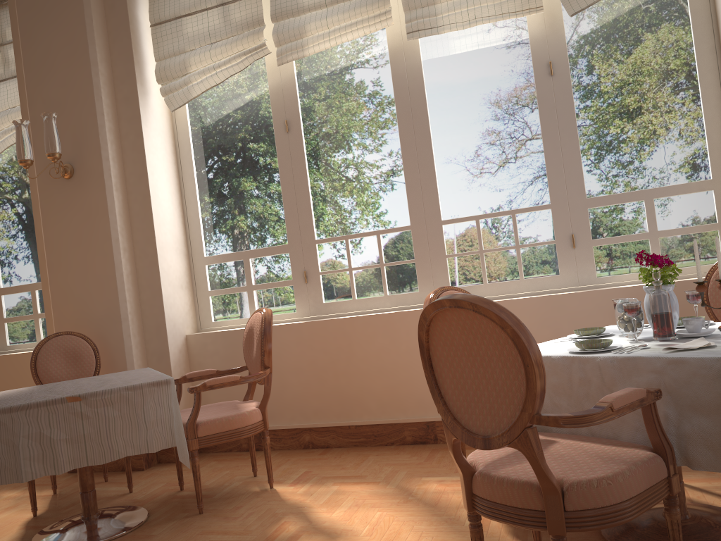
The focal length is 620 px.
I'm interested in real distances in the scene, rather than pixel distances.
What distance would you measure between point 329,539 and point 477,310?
1.40 m

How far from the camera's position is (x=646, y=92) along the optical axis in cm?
343

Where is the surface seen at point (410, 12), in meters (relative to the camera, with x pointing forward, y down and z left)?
(3.65, -1.55, -0.29)

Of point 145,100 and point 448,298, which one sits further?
point 145,100

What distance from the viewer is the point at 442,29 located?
3.58 metres

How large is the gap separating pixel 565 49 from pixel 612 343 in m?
2.09

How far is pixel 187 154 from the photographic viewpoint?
14.2 ft

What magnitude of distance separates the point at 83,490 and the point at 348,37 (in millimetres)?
2853

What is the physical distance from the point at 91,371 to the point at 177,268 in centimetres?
86

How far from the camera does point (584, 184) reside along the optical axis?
11.6 ft

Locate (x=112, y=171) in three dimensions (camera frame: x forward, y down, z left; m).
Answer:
(3.98, -0.68, 1.58)

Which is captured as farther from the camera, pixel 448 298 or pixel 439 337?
pixel 439 337

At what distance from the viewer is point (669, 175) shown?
11.2 ft

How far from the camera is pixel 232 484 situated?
11.1 ft

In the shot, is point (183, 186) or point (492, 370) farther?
point (183, 186)

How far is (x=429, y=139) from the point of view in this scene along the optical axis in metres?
3.80

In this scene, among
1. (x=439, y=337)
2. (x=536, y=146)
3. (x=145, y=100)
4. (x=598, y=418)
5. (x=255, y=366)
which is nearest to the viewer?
(x=598, y=418)

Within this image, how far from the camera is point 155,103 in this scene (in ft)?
13.8

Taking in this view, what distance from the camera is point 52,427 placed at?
257 centimetres

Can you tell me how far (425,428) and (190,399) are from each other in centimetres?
159

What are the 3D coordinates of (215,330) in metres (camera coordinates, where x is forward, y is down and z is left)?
(4.30, 0.36, 1.00)

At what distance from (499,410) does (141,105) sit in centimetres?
336

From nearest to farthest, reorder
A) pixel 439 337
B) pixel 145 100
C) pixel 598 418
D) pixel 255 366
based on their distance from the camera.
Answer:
pixel 598 418, pixel 439 337, pixel 255 366, pixel 145 100
